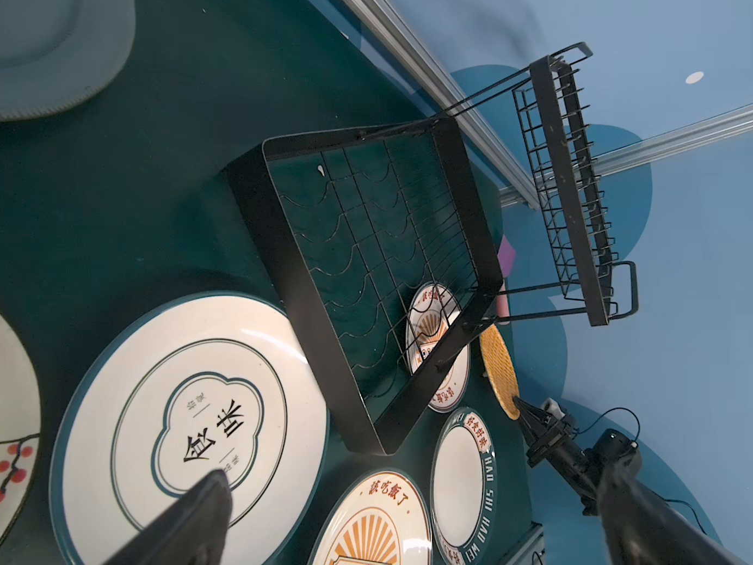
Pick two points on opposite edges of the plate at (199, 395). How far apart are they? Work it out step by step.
Physical size ≈ 19.4 cm
Edge pixels: (60, 427), (326, 429)
Size in pixels = √((326 − 60)² + (429 − 427)²) = 266 px
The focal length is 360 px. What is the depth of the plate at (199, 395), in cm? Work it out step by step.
Distance from the camera = focal length × physical size / size in pixels = 360 × 19.4 / 266 = 26.3 cm
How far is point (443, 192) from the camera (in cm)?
64.8
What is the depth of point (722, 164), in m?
0.720
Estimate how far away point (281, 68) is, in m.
0.395
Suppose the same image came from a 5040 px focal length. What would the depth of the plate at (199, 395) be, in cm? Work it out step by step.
Distance from the camera = focal length × physical size / size in pixels = 5040 × 19.4 / 266 = 367.6 cm
